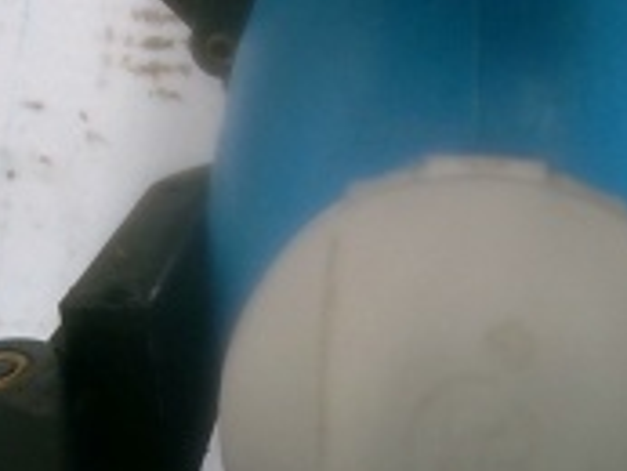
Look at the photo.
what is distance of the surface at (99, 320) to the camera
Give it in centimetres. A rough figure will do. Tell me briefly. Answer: The camera sees the surface at (99, 320) at a depth of 7 centimetres.
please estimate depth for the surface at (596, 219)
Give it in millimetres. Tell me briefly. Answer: Measured from the camera, the surface at (596, 219) is 59 millimetres away.
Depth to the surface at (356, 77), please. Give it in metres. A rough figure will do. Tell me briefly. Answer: The z-distance from the camera to the surface at (356, 77) is 0.07 metres.
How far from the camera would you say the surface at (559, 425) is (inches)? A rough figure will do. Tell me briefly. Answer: The camera sees the surface at (559, 425) at a depth of 2 inches.
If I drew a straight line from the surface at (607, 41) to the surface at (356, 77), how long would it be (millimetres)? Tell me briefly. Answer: Between the surface at (607, 41) and the surface at (356, 77), the distance is 22 millimetres.
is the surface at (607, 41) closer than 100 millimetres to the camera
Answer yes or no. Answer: yes
